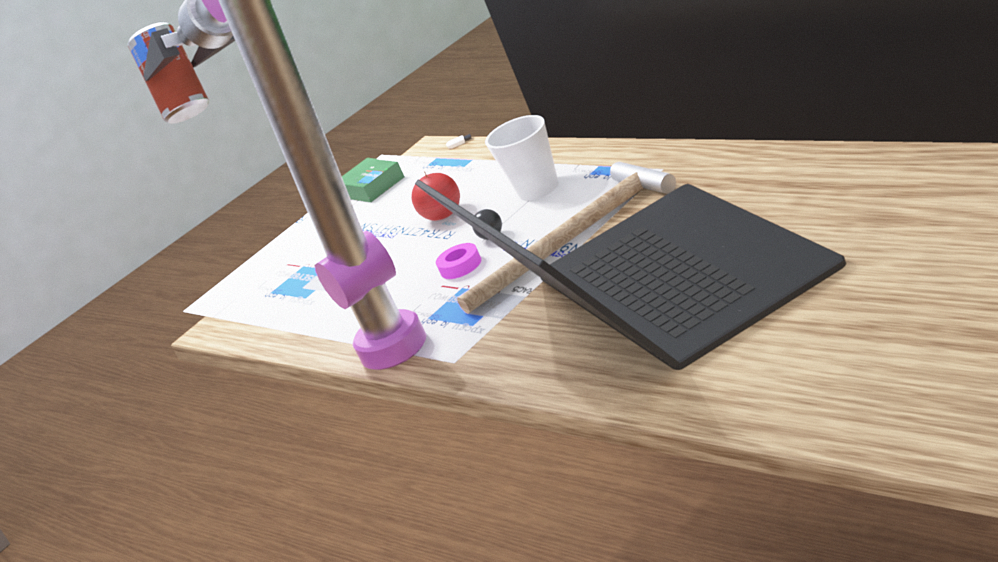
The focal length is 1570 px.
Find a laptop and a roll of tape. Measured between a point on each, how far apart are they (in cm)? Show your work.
Laptop: at (678, 271), depth ≈ 187.4 cm
Roll of tape: at (458, 260), depth ≈ 210.6 cm
Gap across the image ≈ 26.8 cm
Depth gap = 210.6 - 187.4 = 23.2 cm
Distance = √(gap across the image² + depth gap²) = √(26.8² + 23.2²) = 35.4 cm
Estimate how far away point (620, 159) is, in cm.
223.1
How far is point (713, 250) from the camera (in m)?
1.886
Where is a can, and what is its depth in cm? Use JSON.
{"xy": [172, 80], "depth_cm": 208.6}
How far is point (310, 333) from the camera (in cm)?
213.3
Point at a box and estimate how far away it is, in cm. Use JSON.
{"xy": [372, 179], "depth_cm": 243.5}
